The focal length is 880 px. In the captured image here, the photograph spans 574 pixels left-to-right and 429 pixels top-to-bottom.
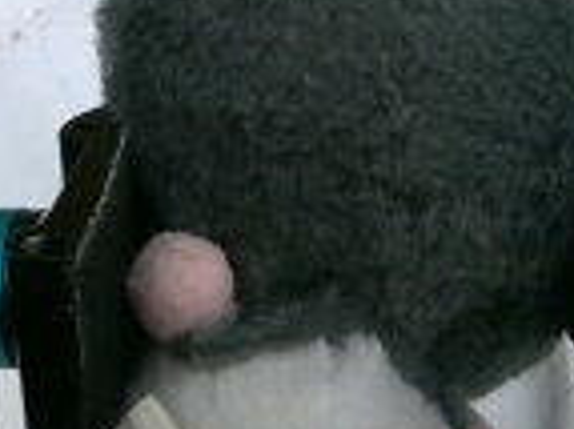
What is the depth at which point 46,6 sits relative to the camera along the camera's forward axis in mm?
344

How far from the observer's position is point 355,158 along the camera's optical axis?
0.230 ft

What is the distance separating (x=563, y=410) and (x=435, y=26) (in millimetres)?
200

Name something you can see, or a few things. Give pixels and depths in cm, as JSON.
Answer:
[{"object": "dark grey plush toy", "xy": [355, 74], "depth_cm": 6.9}]

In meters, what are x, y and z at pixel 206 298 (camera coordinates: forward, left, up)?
(0.077, 0.007, -0.007)

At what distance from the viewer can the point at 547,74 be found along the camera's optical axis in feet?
0.243

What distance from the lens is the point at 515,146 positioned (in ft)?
0.239

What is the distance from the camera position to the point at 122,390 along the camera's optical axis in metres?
0.082

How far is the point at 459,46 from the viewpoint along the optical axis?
0.070m

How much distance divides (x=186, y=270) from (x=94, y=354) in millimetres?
11

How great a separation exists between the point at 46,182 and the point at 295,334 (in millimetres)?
246

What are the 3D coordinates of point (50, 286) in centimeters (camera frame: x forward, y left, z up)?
(7.2, 1.9, -0.6)

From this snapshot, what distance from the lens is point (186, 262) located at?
78 millimetres

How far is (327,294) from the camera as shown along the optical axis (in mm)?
73

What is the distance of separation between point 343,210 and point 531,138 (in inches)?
0.68
